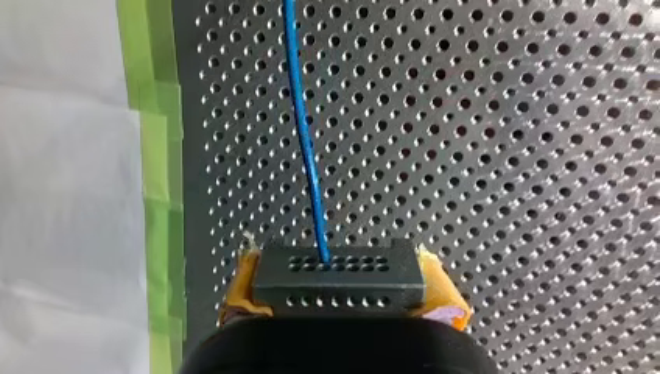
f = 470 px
- point 111,285 observed depth (centimetres): 50
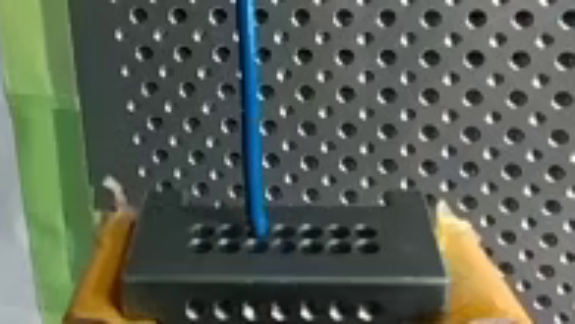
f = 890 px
- point 36,245 observed depth (centimetres): 52
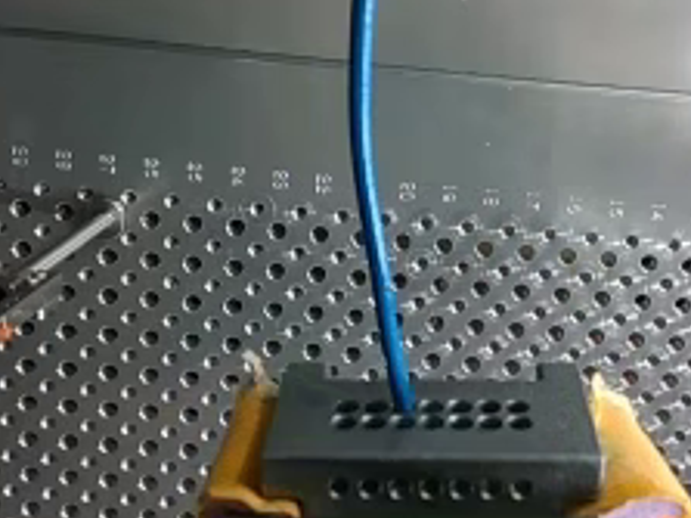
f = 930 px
- point 168,389 observed depth (centimetres): 48
